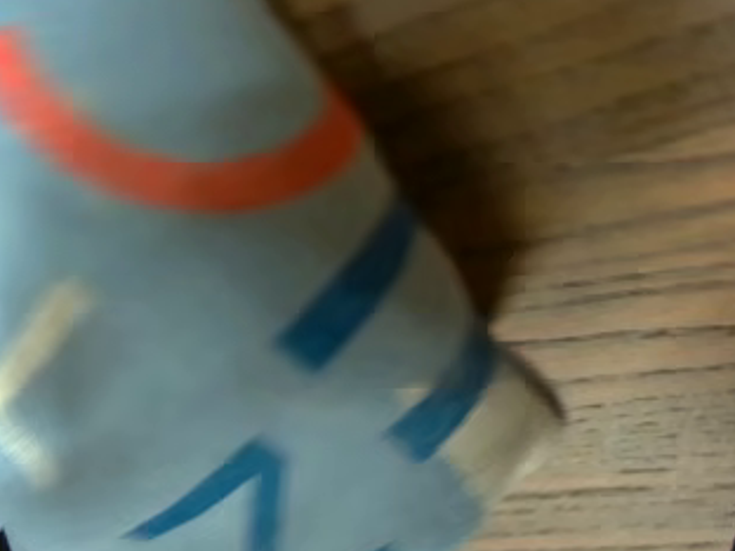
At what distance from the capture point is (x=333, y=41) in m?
0.144

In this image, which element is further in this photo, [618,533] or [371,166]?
[618,533]

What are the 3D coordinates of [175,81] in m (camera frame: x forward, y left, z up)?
(0.138, 0.035, 0.035)

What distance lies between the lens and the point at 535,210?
14.8 centimetres

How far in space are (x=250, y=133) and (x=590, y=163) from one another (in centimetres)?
6.3

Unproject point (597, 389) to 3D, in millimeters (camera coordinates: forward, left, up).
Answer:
(160, -48, -24)

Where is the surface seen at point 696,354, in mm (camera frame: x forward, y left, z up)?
(152, -66, -16)

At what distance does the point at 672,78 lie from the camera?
0.134 m

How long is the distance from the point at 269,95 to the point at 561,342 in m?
0.076

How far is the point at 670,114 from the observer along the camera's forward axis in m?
0.137

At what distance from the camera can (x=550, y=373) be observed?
0.160 m

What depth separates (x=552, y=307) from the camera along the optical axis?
15.5cm

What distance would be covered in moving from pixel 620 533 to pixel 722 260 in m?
0.068

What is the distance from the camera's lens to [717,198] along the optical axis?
0.460 ft

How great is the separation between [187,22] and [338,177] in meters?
0.038

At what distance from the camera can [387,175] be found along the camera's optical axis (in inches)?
5.86

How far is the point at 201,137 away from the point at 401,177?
0.129ft

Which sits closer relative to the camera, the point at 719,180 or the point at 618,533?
the point at 719,180

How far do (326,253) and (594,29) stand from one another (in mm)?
62

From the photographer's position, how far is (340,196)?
0.463ft

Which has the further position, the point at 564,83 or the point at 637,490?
the point at 637,490
